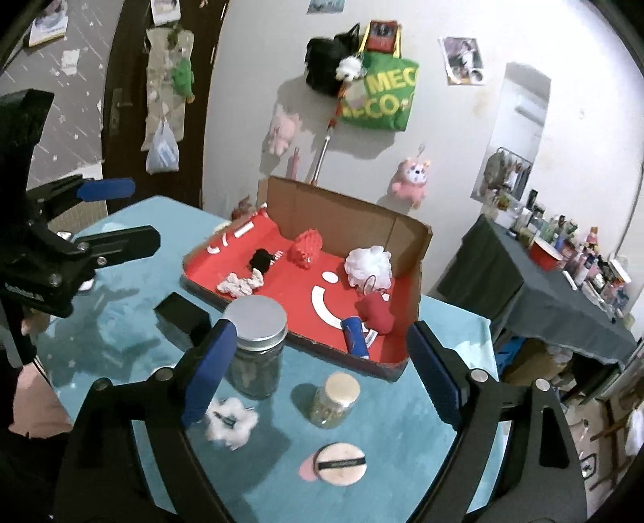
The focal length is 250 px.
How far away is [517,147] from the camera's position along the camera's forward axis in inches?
34.60

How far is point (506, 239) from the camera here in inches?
34.23

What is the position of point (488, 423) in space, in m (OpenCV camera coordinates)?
(0.047, 0.046, 0.045)

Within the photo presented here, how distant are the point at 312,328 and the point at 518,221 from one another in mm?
1178

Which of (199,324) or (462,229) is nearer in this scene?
(199,324)

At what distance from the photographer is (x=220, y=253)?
0.429m

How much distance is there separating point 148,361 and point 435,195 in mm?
1335

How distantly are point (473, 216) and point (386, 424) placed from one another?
48.96 inches

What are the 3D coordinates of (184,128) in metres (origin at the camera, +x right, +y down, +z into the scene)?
(-0.873, -0.834, 1.281)

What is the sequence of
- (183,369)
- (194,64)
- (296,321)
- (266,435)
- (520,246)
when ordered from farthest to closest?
(194,64), (520,246), (296,321), (266,435), (183,369)

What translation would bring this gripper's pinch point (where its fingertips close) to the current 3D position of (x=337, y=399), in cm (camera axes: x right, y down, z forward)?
(1.6, 9.6, 7.5)

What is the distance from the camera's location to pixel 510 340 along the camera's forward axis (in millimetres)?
915

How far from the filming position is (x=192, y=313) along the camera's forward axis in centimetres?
26.4

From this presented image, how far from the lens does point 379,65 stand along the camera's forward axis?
81.4cm

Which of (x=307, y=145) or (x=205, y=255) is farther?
(x=307, y=145)

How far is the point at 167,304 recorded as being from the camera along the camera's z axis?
0.864 ft

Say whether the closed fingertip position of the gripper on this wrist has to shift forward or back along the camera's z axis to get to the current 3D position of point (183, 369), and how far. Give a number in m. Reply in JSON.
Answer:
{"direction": "back", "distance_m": 0.058}

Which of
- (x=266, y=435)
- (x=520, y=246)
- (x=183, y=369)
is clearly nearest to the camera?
(x=183, y=369)

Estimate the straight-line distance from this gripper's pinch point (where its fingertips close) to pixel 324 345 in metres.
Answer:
0.181

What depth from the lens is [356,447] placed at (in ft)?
0.726

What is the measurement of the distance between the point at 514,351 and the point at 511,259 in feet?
2.129

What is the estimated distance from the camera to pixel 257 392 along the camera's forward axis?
0.242 m

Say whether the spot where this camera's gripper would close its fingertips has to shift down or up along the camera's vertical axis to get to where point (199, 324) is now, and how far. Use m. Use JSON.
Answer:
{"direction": "down", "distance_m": 0.042}

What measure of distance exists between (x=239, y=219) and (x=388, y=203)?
1.017 meters

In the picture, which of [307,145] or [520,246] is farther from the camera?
[307,145]

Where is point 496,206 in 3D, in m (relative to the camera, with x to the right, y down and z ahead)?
(0.910, -0.256, 1.024)

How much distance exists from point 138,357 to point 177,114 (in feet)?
4.834
